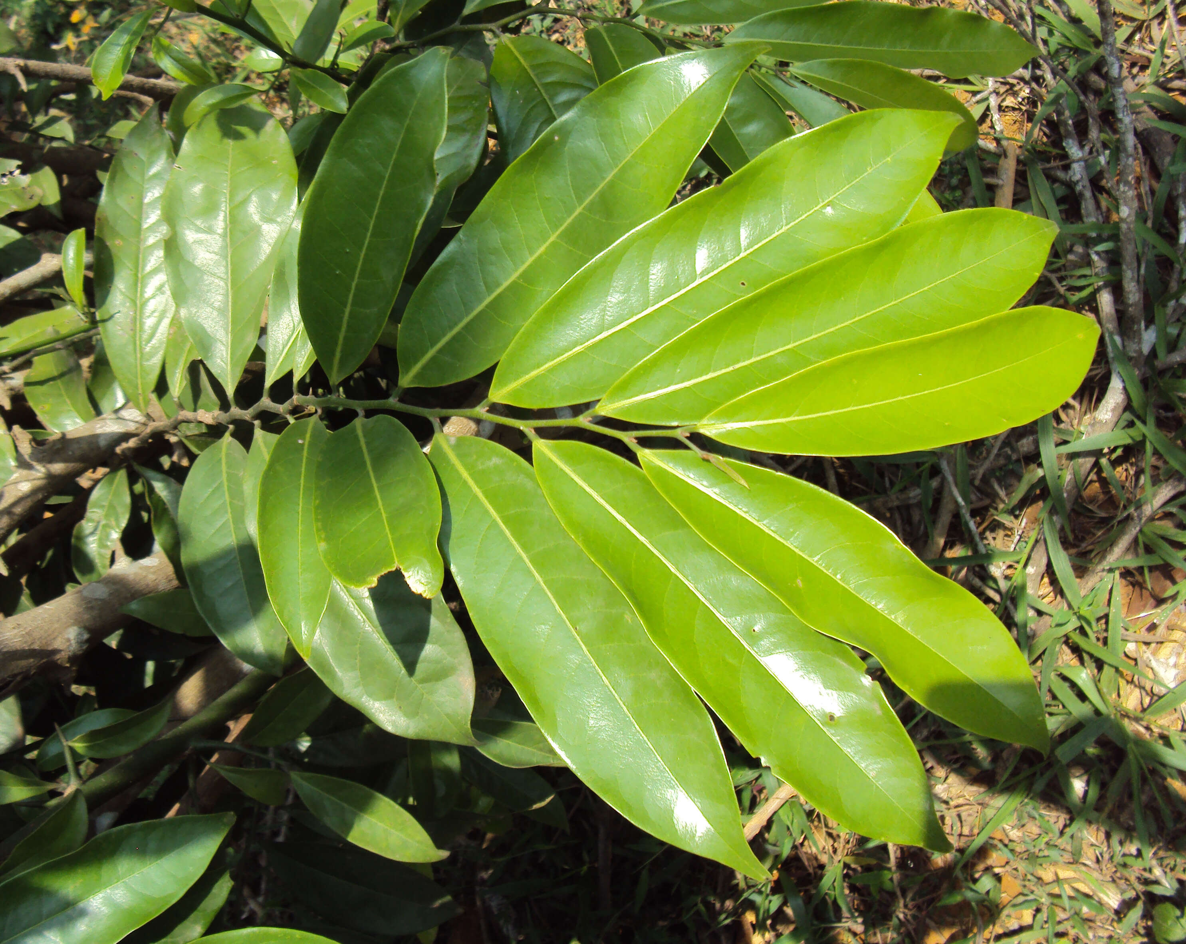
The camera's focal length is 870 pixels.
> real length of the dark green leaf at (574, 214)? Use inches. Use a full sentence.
The estimated length of the dark green leaf at (574, 214) is 6 inches.
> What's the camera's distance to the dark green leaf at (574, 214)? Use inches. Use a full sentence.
The distance between the lens and the dark green leaf at (574, 214) is 10 inches.
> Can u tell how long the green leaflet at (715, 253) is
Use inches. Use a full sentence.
The true length of the green leaflet at (715, 253), not its pixel size, is 6 inches.
